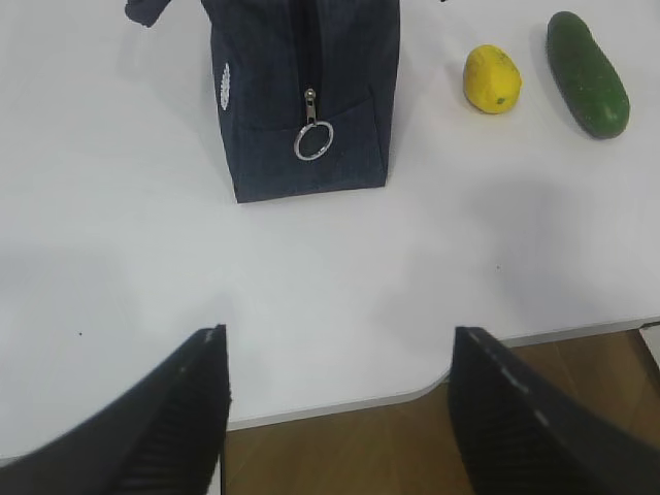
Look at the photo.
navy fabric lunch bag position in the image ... <300, 93>
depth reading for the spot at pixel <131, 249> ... 16.2 inches
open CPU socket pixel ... not in the image
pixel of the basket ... not in view
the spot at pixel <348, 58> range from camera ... 13.5 inches
